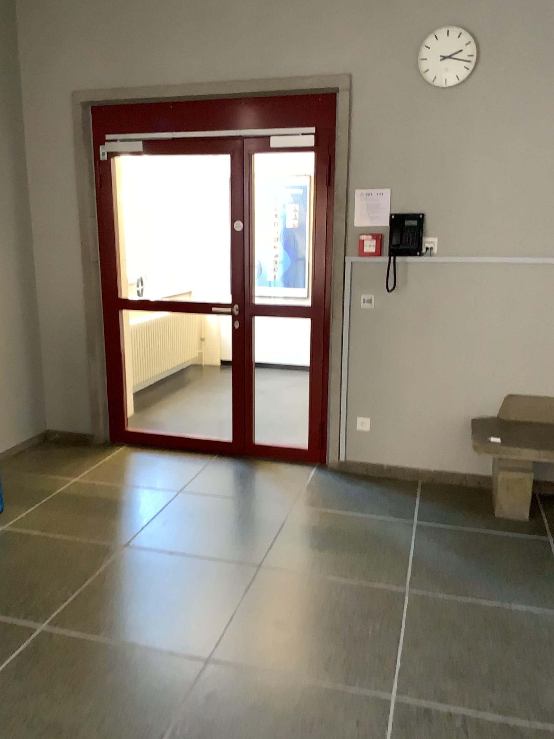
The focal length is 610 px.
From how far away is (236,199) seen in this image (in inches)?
157

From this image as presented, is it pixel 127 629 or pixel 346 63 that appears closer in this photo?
pixel 127 629

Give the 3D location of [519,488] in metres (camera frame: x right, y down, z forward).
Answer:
(1.33, 0.69, 3.36)

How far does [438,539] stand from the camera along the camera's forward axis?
10.5 ft

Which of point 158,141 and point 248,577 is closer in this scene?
point 248,577

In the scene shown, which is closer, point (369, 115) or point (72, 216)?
point (369, 115)

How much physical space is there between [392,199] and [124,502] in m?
2.41

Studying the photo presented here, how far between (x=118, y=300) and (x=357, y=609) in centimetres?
273

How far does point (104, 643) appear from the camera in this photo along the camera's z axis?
7.81ft

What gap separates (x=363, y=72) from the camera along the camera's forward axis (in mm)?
3596

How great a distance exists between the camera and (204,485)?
3869 mm

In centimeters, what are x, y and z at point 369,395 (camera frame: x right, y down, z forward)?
(61, 22, 399)

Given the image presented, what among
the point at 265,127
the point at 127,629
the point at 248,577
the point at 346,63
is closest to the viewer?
the point at 127,629

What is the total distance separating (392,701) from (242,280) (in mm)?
2697

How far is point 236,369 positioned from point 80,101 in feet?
6.76

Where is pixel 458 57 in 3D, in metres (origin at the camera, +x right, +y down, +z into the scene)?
(1.02, -1.70, 3.43)

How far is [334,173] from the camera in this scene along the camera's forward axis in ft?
12.3

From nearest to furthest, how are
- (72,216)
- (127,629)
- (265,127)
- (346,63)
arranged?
(127,629) < (346,63) < (265,127) < (72,216)

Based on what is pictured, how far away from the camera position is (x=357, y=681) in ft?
7.20

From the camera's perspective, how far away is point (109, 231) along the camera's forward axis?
14.1 feet

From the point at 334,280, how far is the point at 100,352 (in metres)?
1.81

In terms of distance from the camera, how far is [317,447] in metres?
4.21

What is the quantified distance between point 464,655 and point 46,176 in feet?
12.6
